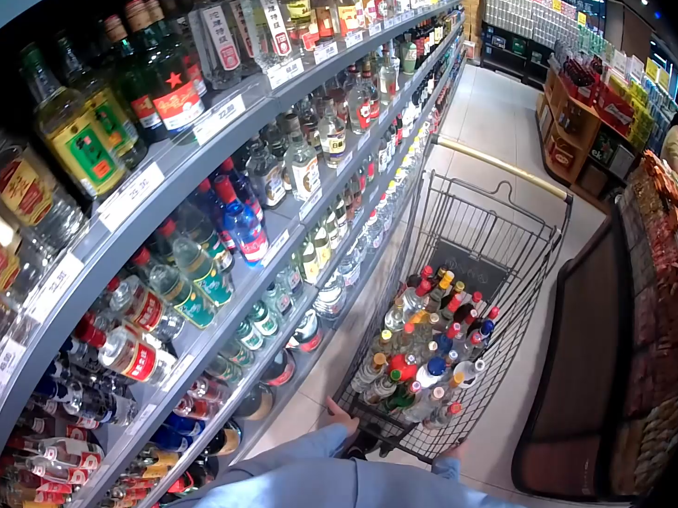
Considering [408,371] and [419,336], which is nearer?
[408,371]

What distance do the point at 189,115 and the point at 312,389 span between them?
124.2 centimetres

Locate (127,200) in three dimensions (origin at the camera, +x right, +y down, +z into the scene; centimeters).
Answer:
(-25.6, -6.7, 27.6)

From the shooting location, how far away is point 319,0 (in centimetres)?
52.3

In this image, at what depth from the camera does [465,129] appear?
85.72 inches

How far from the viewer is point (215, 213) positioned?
56.3 centimetres

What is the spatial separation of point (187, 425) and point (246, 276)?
52.5cm

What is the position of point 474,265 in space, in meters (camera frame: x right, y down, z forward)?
(0.447, 0.038, 0.859)

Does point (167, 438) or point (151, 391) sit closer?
point (151, 391)

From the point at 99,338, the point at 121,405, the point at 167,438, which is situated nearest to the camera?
the point at 99,338

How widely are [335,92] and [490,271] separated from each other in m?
1.008

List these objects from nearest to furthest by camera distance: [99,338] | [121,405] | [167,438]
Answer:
[99,338] → [121,405] → [167,438]

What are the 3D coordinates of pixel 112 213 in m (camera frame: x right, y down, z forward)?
(-0.270, -0.050, 0.263)

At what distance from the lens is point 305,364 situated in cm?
118.4

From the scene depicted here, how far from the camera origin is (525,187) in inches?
71.80

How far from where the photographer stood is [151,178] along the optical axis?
301 millimetres

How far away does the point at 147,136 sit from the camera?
0.366 m

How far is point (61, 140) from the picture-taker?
0.630ft

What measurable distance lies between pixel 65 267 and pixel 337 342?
1.252 m

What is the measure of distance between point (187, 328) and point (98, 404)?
0.916 feet

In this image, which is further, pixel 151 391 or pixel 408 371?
pixel 408 371

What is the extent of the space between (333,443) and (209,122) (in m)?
0.607

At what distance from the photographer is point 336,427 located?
1.703ft
